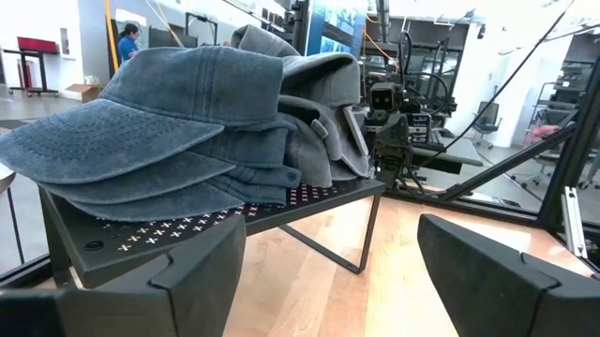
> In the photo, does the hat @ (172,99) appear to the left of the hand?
yes
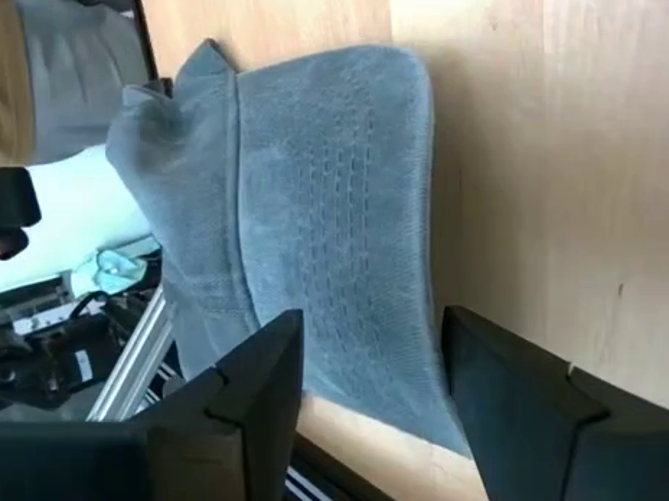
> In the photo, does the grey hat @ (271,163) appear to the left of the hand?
yes
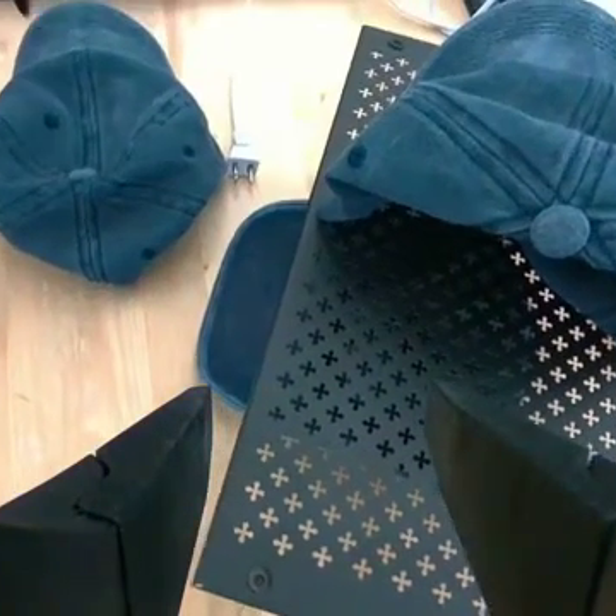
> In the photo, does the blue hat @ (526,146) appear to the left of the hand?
no
